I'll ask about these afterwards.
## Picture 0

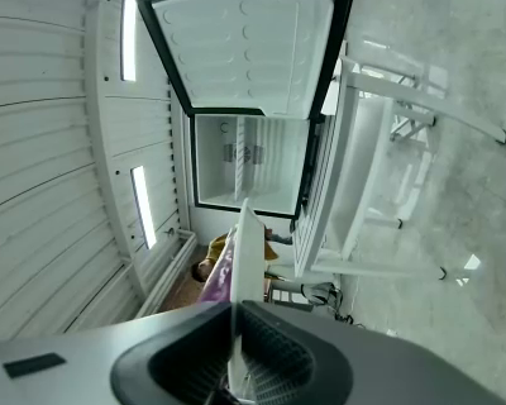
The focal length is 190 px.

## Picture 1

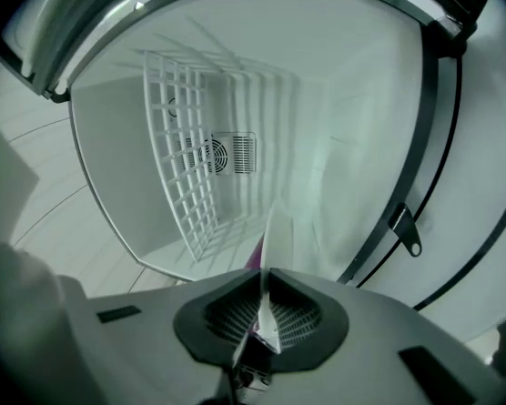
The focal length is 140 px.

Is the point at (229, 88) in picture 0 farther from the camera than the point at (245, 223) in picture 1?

yes

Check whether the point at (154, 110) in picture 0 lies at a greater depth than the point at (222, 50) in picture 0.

yes

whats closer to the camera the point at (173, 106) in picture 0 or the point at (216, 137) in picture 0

the point at (216, 137) in picture 0

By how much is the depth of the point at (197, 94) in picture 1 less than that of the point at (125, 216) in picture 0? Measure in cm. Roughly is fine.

216 cm

